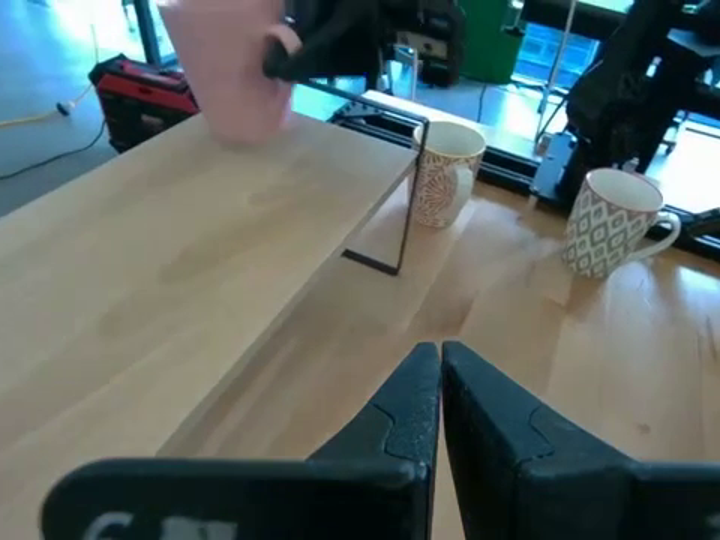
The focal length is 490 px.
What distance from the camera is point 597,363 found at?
46.4cm

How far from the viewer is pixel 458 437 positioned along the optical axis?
8.7 centimetres

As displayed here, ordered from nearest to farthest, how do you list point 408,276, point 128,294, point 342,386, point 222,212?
1. point 128,294
2. point 222,212
3. point 342,386
4. point 408,276

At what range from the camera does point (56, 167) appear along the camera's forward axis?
2128 mm

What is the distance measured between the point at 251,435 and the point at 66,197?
0.716 ft

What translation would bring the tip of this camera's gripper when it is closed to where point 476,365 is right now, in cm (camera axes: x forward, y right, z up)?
(-1.8, 0.5, 0.2)

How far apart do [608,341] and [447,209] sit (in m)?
0.23

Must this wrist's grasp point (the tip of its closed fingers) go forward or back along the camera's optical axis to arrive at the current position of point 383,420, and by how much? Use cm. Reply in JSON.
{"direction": "back", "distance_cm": 4.1}

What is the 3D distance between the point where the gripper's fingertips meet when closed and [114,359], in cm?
20.3

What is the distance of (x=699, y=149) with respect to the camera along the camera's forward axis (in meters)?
2.77

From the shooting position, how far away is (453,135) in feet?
1.85

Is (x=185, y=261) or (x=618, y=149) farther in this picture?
(x=618, y=149)

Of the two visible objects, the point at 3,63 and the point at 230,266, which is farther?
the point at 3,63

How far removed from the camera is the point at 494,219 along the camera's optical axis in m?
0.63

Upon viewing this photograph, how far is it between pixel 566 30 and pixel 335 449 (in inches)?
44.87

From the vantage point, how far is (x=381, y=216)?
61.0 centimetres

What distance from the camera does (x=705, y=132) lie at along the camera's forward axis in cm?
291.7

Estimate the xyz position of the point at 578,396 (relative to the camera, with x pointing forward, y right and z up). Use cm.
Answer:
(43.4, 20.2, -11.7)

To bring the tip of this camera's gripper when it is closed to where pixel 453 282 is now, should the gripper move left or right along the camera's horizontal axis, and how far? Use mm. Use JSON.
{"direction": "right", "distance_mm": 87}

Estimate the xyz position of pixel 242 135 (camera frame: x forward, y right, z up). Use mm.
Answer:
(409, -97, 111)

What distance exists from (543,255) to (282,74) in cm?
39.1

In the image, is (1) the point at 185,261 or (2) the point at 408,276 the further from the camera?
(2) the point at 408,276

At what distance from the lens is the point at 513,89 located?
2.98m

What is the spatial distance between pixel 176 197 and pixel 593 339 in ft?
1.36

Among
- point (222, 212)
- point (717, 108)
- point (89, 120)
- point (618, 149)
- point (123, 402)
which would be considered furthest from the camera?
point (89, 120)

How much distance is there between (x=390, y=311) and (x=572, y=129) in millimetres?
348

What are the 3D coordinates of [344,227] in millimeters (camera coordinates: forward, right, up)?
(347, -11, 30)
